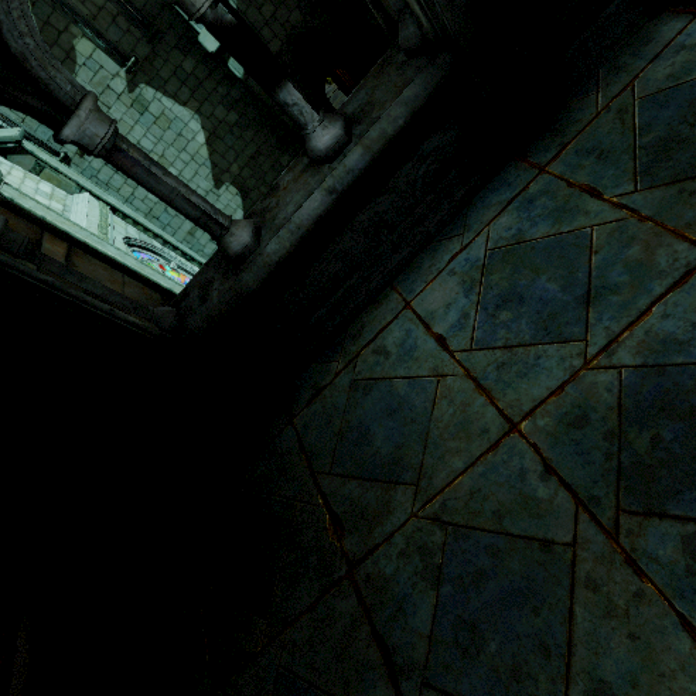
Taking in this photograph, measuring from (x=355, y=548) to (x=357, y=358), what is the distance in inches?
55.9

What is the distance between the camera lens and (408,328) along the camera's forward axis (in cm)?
341

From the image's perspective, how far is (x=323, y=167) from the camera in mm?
3284

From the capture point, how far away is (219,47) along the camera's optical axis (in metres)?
11.4

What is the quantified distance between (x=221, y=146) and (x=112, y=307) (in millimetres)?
11667

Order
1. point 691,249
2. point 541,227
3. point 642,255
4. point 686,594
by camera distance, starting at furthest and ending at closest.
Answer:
point 541,227 > point 642,255 > point 691,249 > point 686,594

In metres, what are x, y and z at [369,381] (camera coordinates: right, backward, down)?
(0.18, -3.43, 0.26)

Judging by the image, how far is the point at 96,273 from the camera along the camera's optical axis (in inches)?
138

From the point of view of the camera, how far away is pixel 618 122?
2.97 meters

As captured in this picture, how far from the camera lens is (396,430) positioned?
3.06 m

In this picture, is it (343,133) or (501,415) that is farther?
(343,133)

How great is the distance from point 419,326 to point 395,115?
143cm

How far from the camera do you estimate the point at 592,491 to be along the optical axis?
6.94ft

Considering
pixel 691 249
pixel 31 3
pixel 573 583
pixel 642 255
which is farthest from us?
pixel 31 3

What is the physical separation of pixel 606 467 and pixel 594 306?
93cm

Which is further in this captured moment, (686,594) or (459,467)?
(459,467)

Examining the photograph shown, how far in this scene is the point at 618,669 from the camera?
5.78 ft

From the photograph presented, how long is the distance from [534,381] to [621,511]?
823 millimetres

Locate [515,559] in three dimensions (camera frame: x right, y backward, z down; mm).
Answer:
(858, -2210, 1079)

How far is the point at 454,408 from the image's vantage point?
283cm

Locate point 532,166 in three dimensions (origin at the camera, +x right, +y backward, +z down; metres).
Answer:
(1.38, -3.30, -1.34)

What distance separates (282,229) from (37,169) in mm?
11727

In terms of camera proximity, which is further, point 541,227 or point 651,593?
point 541,227
